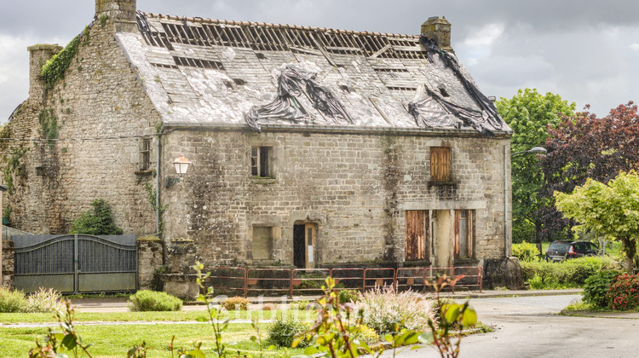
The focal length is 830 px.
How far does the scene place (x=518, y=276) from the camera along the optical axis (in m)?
28.2

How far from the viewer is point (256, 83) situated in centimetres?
2641

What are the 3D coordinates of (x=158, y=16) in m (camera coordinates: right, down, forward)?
(-5.32, -5.38, 27.41)

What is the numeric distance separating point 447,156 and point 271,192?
6.60 m

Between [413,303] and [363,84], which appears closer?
[413,303]

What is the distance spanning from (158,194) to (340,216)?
5774mm

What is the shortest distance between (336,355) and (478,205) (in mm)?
23721

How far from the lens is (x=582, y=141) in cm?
3831

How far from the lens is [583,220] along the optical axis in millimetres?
20359

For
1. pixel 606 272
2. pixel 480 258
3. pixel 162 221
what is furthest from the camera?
pixel 480 258

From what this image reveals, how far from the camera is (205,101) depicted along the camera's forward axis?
975 inches

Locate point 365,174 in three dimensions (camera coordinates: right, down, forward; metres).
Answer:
(1.49, -0.15, 26.48)

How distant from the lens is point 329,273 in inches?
1009

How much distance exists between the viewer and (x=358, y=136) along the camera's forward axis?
26359mm

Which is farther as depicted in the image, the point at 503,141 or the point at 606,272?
the point at 503,141

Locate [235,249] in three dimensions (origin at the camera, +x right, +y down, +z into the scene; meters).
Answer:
(-2.48, 2.07, 24.41)

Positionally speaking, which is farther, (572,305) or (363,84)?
(363,84)

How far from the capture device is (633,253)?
20.4 metres

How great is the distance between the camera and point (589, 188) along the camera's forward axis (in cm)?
2042

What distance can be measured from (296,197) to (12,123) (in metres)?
11.7

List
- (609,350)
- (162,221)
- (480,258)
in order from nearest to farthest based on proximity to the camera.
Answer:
1. (609,350)
2. (162,221)
3. (480,258)

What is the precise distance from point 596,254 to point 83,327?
1224 inches

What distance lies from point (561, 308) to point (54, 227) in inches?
645
